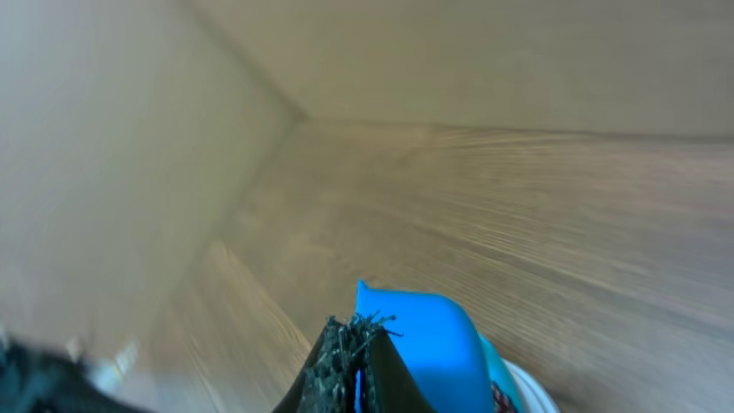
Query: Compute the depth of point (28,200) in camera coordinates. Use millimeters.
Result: Roughly 712 mm.
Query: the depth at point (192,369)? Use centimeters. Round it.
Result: Roughly 65 cm.
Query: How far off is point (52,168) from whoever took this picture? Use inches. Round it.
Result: Roughly 28 in.
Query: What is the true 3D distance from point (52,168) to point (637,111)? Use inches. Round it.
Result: Roughly 37 in.
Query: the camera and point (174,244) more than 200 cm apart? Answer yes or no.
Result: No.
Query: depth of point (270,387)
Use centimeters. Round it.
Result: Roughly 50 cm.
